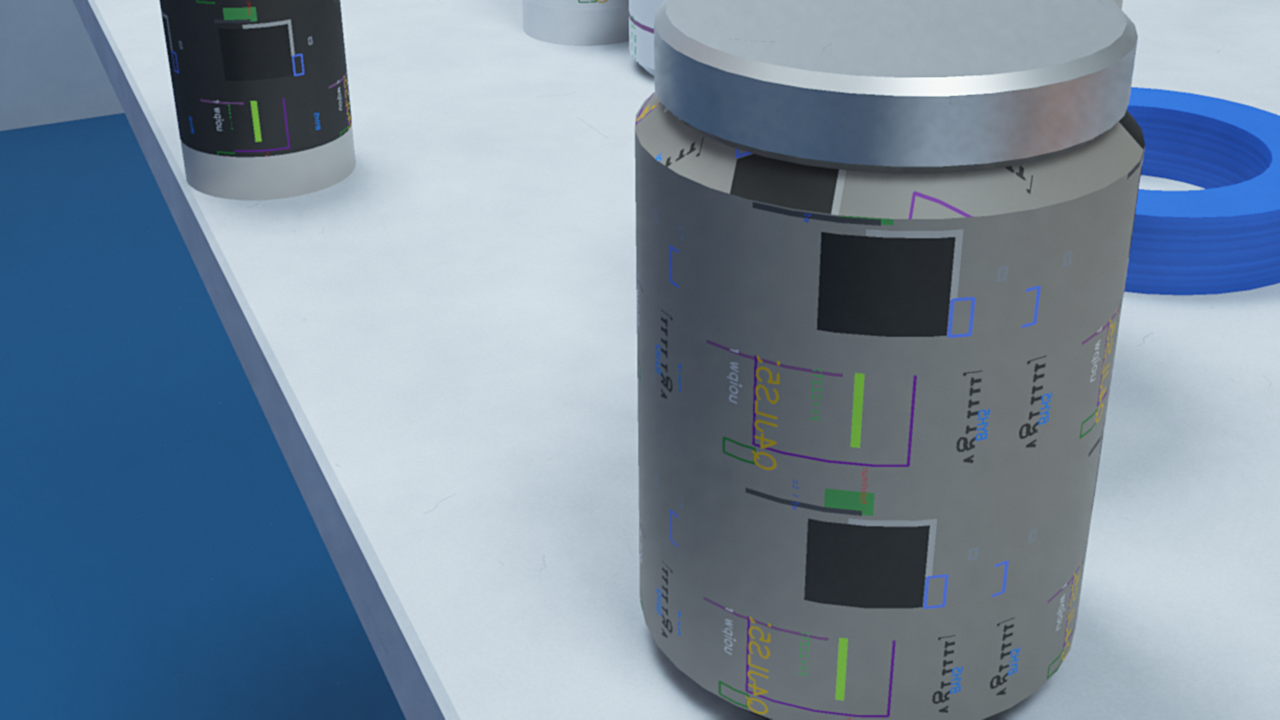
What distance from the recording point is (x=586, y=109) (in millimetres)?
607

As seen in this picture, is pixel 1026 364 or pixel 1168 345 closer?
pixel 1026 364

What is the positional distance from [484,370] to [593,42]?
29.1 centimetres

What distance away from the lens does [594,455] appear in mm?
385

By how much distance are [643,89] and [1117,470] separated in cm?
30.4

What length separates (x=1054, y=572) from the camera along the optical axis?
286 millimetres

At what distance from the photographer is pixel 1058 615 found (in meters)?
0.294

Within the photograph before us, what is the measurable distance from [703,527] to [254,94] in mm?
289

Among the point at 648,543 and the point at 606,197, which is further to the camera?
the point at 606,197

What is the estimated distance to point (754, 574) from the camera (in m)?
0.279

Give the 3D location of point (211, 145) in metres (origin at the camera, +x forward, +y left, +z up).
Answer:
(0.524, 0.139, 0.070)

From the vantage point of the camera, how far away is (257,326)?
0.449m

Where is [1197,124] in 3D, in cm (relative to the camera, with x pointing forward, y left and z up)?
(52.5, -18.1, 7.7)

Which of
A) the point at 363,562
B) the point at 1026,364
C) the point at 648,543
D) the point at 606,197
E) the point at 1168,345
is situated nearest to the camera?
the point at 1026,364

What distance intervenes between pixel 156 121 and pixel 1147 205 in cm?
35.6

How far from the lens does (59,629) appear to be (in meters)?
1.837

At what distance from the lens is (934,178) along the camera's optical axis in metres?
0.243

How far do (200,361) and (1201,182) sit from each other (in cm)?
206.6

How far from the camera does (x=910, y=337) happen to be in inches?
9.85

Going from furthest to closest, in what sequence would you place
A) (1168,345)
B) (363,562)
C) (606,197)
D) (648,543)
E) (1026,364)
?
1. (606,197)
2. (1168,345)
3. (363,562)
4. (648,543)
5. (1026,364)

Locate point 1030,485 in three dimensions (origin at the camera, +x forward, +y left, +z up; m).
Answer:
(0.270, -0.065, -0.021)

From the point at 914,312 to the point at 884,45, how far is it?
0.042 metres

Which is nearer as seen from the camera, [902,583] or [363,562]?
[902,583]
